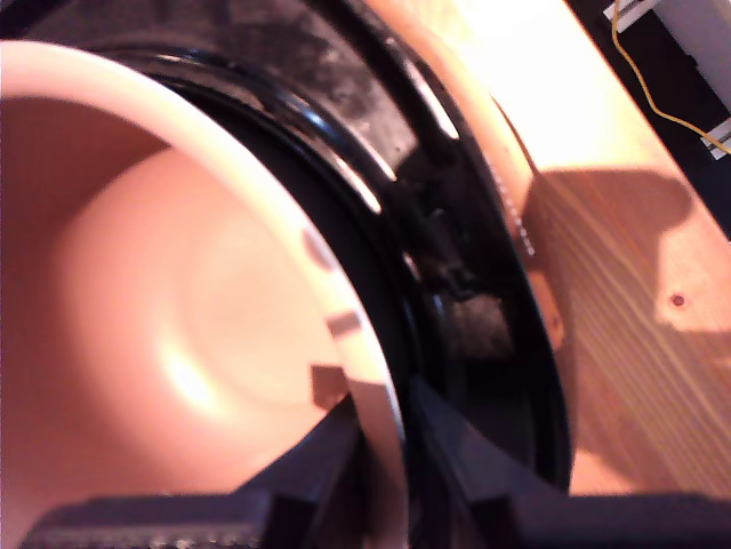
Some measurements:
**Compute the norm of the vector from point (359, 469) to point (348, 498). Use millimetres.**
9 mm

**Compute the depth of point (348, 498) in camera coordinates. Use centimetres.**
9.6 cm

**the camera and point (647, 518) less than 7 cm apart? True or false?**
true

